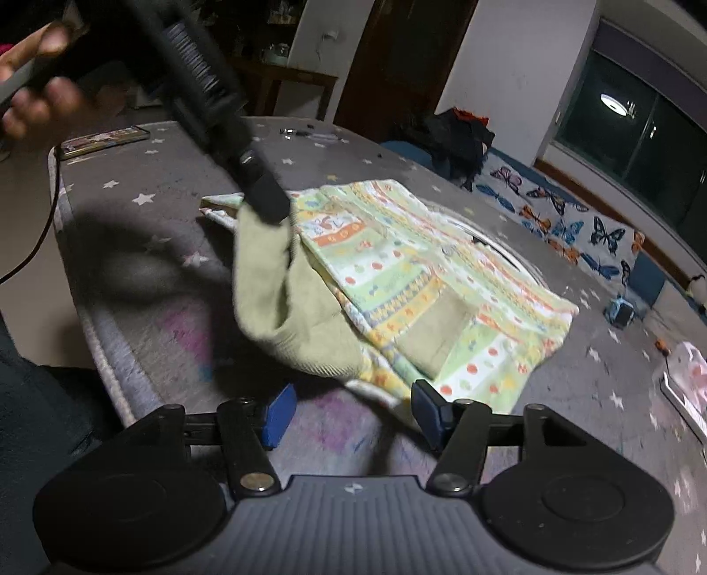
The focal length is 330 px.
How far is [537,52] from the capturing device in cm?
139.0

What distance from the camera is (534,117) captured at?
1632 mm

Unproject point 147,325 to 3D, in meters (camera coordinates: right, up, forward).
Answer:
(-0.125, -0.012, 0.170)

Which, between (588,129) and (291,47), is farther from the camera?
(291,47)

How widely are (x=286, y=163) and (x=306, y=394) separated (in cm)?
37.8

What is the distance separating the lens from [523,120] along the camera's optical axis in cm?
168.4

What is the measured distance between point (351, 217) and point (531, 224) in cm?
172.7

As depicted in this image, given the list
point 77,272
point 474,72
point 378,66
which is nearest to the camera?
point 77,272

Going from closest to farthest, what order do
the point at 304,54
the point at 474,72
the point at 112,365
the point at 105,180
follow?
the point at 112,365 < the point at 105,180 < the point at 474,72 < the point at 304,54

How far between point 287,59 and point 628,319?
10.827 feet

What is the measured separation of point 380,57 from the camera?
2.120m

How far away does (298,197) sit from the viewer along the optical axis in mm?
325

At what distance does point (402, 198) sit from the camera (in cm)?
45.7

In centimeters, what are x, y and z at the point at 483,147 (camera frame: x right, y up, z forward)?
(79.2, 96.9, 173.1)

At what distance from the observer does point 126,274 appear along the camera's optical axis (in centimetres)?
19.3

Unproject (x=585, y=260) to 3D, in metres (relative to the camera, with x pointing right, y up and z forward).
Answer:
(1.323, 0.259, 1.526)

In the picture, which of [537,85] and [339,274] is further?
[537,85]

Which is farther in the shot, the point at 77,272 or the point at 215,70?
the point at 77,272

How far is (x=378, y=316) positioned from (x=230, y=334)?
3.89 inches

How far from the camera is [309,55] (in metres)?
2.372

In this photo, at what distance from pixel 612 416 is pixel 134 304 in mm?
414

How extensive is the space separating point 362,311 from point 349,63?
9.402ft

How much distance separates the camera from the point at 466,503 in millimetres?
48
